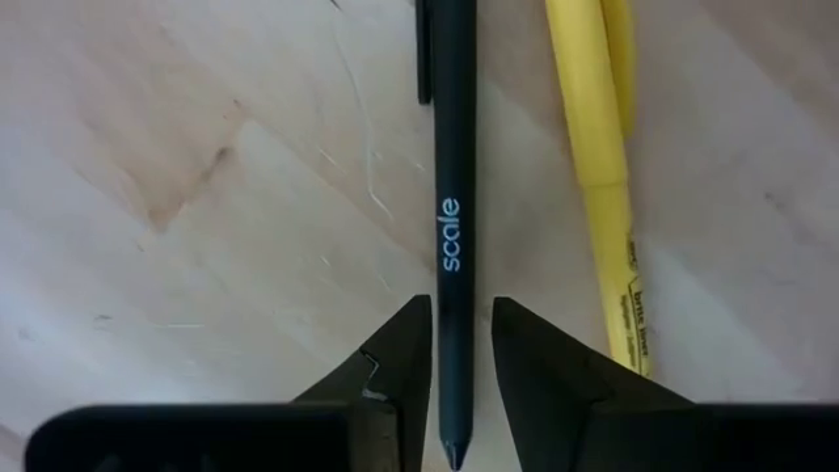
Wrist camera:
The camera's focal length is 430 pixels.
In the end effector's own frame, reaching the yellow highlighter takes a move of 2.7 centimeters to the right, 6.9 centimeters up and 0.8 centimeters forward.
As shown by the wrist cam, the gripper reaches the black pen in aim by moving up.
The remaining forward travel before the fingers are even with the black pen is 0.9 centimeters.
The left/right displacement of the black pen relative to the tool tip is 0.5 centimeters to the left.
